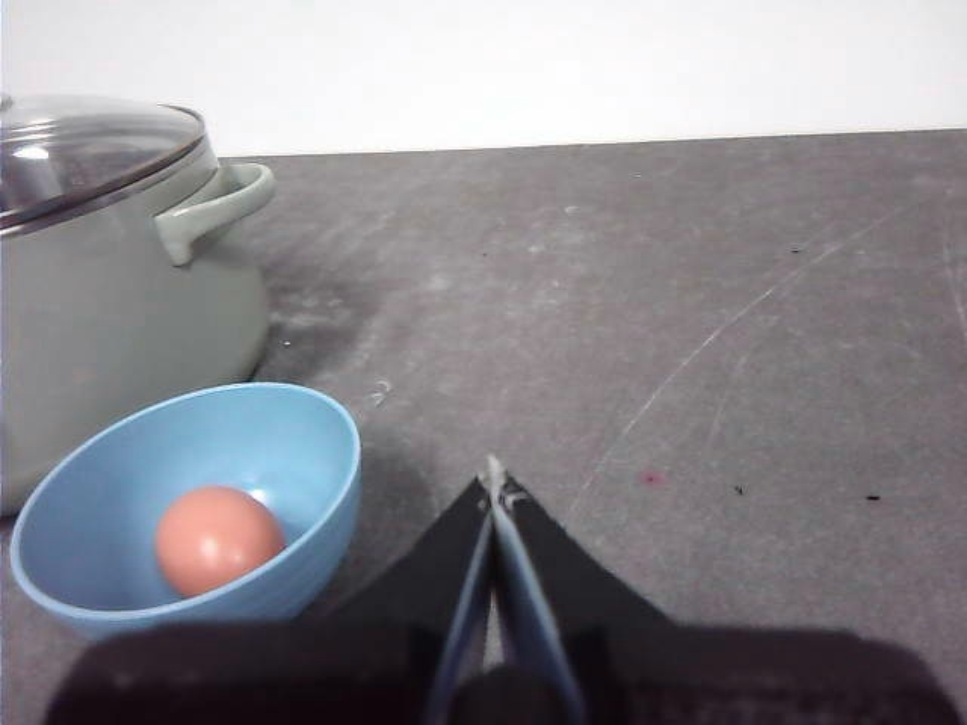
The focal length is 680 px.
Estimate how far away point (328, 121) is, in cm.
79.1
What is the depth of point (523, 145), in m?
0.768
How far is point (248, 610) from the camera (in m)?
0.212
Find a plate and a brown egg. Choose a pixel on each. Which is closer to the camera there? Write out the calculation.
Plate: pixel (289, 438), depth ≈ 29.8 cm
Brown egg: pixel (219, 538), depth ≈ 24.9 cm
Compare the depths: 24.9 < 29.8
Closer: brown egg
